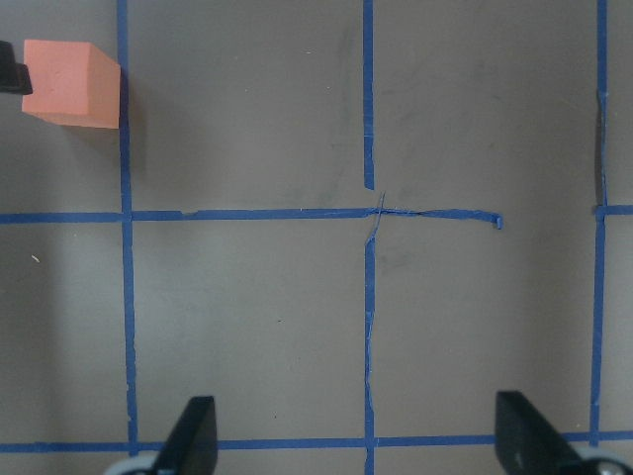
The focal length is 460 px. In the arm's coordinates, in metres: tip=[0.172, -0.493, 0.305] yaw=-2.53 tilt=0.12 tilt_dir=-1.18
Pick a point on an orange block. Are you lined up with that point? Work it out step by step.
Orange block: at (75, 79)
Where the gripper would land: (325, 299)
Error right in the picture ≈ -0.214 m
Error up in the picture ≈ 0.201 m
Picture right, in the arm's axes = (cos(yaw), sin(yaw)) = (cos(-2.53), sin(-2.53)) = (-0.819, -0.574)
Picture up, in the arm's axes = (-sin(yaw), cos(yaw)) = (0.574, -0.819)
Move = error right * picture right + error up * picture up = -0.214 * (-0.819, -0.574) + 0.201 * (0.574, -0.819) = (0.291, -0.042) m
Target = tip + move = (0.172, -0.493) + (0.291, -0.042) = (0.463, -0.535) m
Distance to move = sqrt(0.291^2 + (-0.042)^2) = 0.294 m
Lined up (within 0.02 m)? 0.294 >= 0.02, so no
